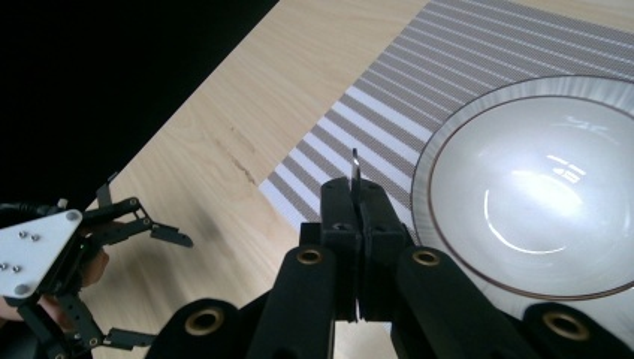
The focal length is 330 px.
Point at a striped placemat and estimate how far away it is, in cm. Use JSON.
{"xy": [474, 47], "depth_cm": 30.9}
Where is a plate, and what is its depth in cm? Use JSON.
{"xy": [522, 184], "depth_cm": 21.7}
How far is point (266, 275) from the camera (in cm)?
30.6
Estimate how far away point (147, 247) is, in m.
0.388
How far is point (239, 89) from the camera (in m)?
0.431
